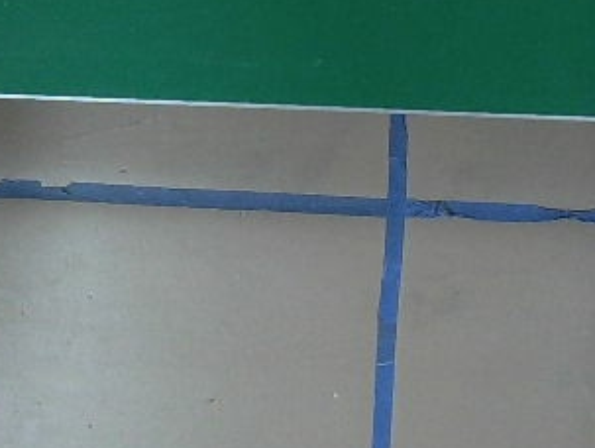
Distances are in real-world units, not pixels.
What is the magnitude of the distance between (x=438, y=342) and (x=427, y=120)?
12.0 cm

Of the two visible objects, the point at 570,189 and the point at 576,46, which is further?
the point at 570,189

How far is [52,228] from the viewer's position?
0.489 m

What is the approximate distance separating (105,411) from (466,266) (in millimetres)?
211

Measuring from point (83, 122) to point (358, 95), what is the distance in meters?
0.159

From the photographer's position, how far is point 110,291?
0.492 meters

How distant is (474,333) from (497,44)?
0.532ft

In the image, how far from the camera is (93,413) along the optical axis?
0.496 metres

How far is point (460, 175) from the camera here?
0.488 meters

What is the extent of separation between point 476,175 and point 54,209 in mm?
226

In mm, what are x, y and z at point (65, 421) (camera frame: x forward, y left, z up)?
(497, 126, -108)

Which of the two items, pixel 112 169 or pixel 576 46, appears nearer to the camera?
pixel 576 46

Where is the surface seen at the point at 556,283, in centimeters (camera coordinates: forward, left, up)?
(49.2, -13.9, -3.2)

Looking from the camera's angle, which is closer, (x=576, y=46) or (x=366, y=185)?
(x=576, y=46)

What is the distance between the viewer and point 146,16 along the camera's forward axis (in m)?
0.410

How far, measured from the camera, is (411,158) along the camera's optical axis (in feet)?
1.598

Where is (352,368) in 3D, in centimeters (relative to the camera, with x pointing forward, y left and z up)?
(49.5, -3.0, -7.8)

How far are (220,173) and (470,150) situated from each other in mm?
133

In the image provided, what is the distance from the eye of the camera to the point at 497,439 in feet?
1.634

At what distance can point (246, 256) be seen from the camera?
0.491m

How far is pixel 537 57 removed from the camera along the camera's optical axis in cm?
41.1
